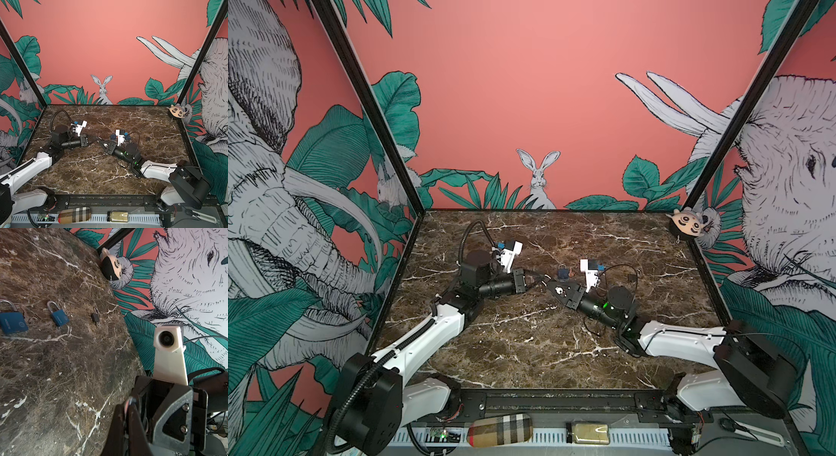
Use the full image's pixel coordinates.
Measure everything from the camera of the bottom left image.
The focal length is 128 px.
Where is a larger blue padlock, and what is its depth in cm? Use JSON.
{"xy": [10, 320], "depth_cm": 23.2}
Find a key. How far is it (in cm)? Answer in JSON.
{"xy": [131, 401], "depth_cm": 9.4}
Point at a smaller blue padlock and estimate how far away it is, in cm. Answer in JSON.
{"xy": [58, 317], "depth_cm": 32.6}
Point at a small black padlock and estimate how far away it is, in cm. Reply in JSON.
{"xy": [95, 318], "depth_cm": 46.8}
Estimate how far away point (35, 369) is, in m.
0.255
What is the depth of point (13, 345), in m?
0.236
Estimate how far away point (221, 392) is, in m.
0.202
